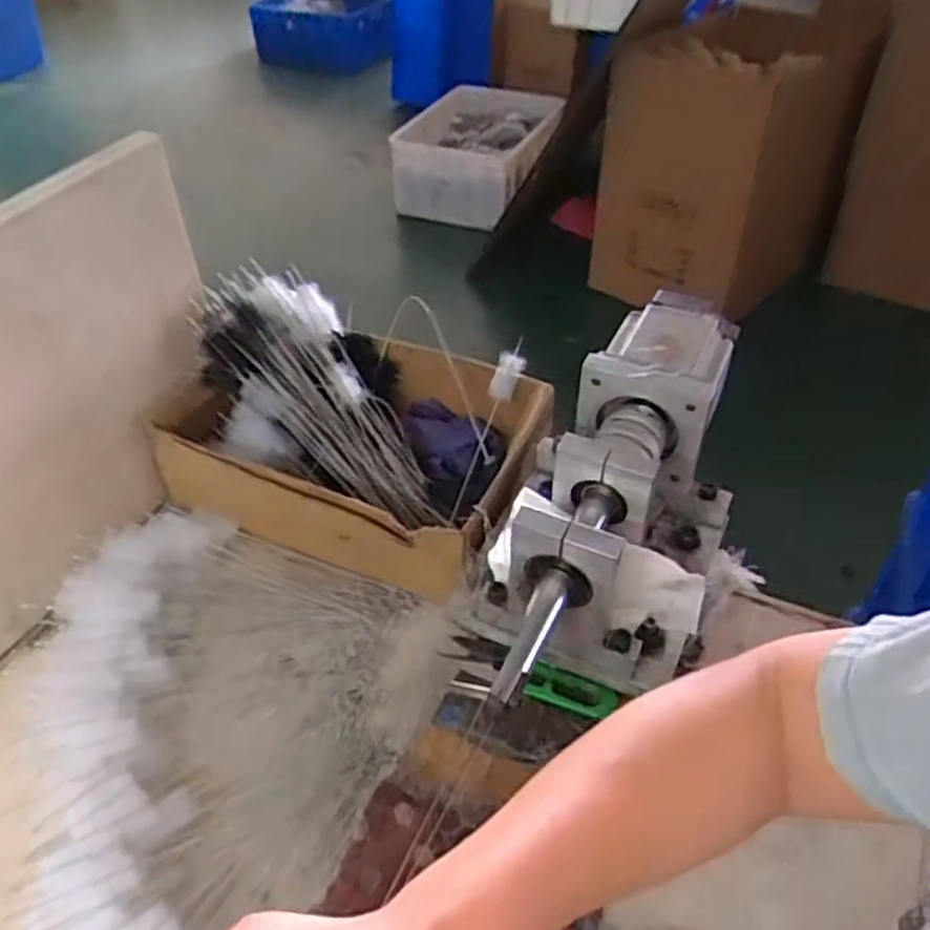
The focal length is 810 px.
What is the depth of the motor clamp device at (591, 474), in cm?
52.0
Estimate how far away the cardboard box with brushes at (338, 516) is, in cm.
65.3
